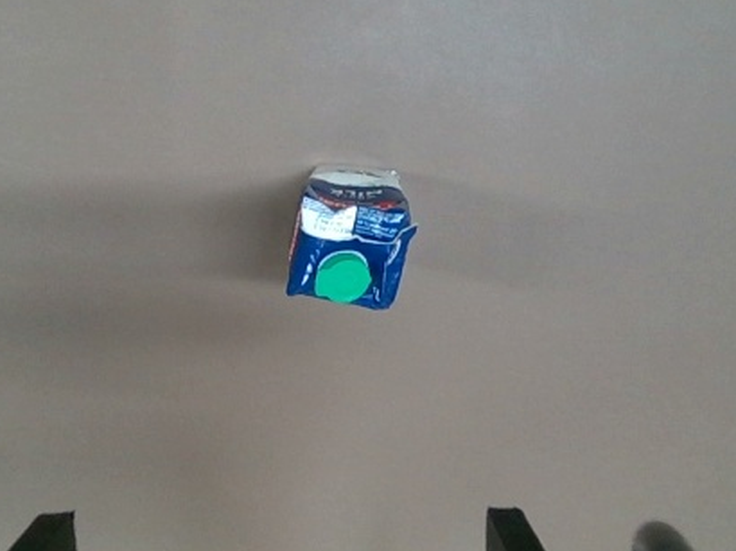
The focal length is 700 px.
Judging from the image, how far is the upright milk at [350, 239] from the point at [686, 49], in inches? 14.7 inches
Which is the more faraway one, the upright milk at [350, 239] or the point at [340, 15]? The point at [340, 15]
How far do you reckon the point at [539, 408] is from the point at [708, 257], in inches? 8.1 inches
